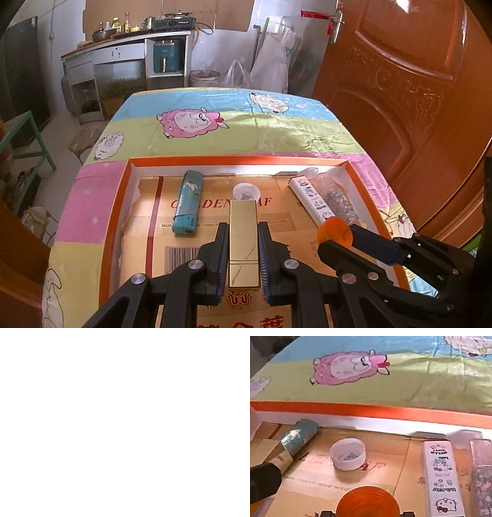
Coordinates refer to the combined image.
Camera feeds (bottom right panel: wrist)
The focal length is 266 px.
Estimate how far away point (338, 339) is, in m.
0.464
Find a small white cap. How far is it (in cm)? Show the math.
Pixel: (348, 454)
Edge pixels: (329, 456), (366, 452)
Apparent span = sqrt((366 - 329)^2 + (456 - 452)^2) = 37 px
Physical span: about 3.1 cm
Depth = focal length * physical span / apparent span = 266 * 3.1 / 37 = 22.3 cm
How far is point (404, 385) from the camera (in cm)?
31.1
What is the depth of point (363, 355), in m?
0.392
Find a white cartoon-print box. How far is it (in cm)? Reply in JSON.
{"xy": [442, 485], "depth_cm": 18.5}
